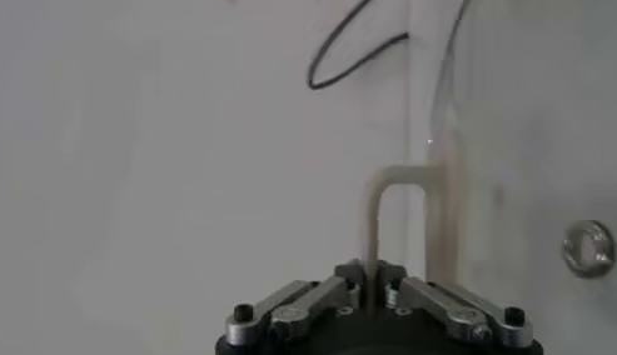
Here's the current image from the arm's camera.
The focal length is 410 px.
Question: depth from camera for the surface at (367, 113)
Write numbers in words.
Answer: Fifty-four centimetres.

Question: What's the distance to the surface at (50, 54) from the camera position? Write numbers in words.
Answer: Fifty-three centimetres.

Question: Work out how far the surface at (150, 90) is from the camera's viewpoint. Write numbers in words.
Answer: Fifty-three centimetres.

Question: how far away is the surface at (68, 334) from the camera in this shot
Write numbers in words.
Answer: Fifty centimetres.

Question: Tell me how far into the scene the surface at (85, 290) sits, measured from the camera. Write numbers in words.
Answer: Fifty-one centimetres.

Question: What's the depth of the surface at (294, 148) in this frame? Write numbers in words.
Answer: Fifty-three centimetres.

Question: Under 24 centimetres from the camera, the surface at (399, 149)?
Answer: No.

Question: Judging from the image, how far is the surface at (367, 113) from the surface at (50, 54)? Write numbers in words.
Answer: Forty centimetres.

